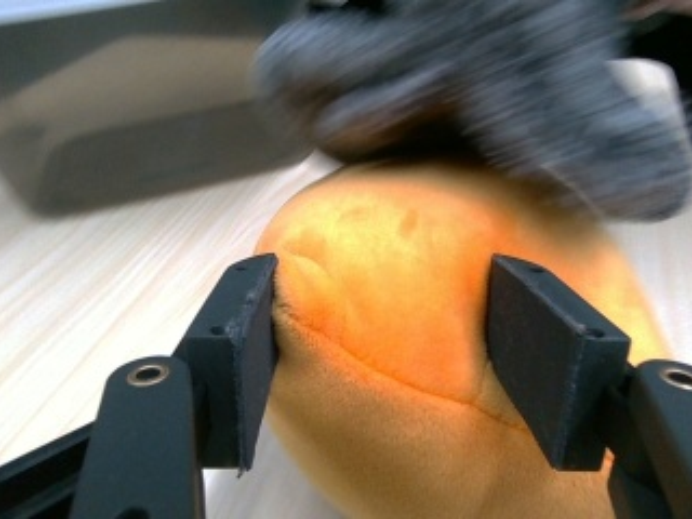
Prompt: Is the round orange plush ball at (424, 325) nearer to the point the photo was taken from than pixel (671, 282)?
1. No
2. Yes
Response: 2

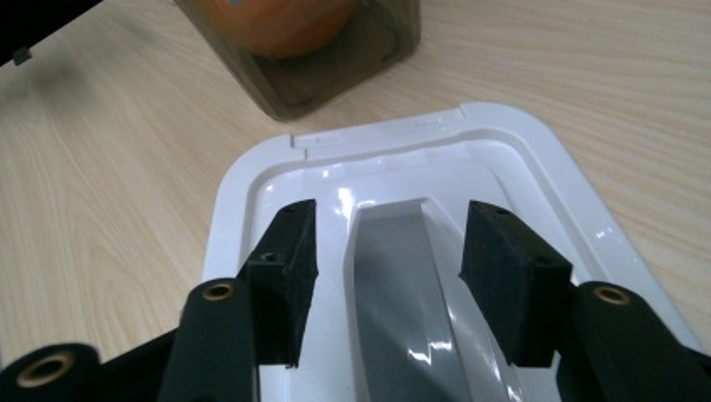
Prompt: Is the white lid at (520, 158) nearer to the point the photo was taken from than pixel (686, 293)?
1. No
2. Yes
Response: 1

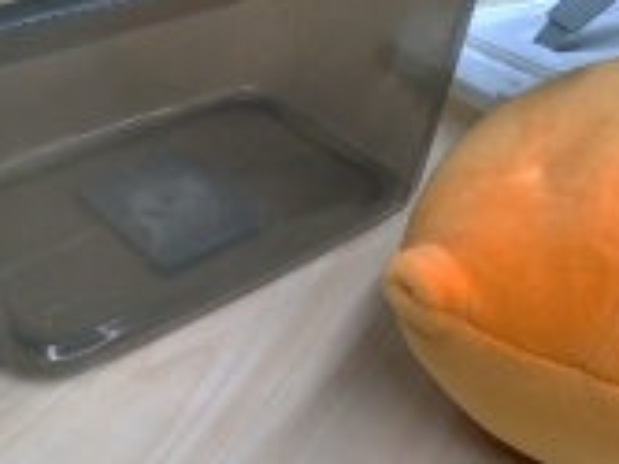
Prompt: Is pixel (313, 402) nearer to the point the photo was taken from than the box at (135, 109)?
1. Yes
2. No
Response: 2

